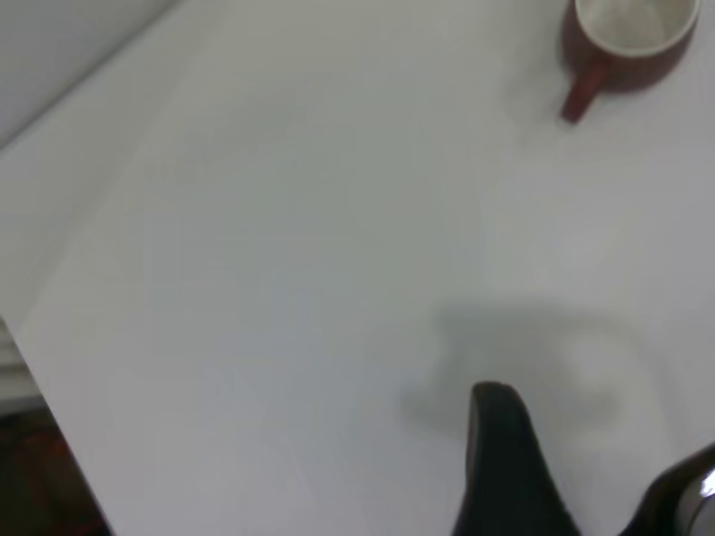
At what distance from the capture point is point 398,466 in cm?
9.4

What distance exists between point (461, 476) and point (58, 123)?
51.8 cm

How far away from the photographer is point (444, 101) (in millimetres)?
602

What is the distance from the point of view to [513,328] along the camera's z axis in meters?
0.579

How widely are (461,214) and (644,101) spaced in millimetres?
172

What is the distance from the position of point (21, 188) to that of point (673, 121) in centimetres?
61.2

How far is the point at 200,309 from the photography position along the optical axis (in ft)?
2.120

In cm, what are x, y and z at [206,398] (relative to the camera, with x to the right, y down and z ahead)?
(-14.8, 11.4, 64.0)

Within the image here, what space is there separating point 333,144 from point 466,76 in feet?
0.431

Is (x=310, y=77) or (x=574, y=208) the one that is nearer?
(x=574, y=208)

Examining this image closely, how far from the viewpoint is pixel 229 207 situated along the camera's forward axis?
25.40 inches

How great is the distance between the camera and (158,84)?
0.669 m

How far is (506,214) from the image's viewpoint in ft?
1.918

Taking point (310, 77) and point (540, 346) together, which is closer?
point (540, 346)

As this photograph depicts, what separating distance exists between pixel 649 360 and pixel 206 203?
1.359ft

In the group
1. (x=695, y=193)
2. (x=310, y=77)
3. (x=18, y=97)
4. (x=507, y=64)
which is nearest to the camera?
(x=695, y=193)

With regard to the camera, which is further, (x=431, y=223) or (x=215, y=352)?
(x=215, y=352)

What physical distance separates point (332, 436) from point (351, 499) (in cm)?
53.7

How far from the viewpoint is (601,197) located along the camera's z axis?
1.862ft

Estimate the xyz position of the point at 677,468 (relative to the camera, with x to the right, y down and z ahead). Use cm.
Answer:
(24.6, 15.2, 54.4)

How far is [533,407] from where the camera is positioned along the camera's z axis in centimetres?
57.1

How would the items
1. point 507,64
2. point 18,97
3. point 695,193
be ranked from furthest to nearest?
point 18,97 > point 507,64 > point 695,193

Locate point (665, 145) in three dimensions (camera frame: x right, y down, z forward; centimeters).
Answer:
(24.3, -10.6, 55.8)
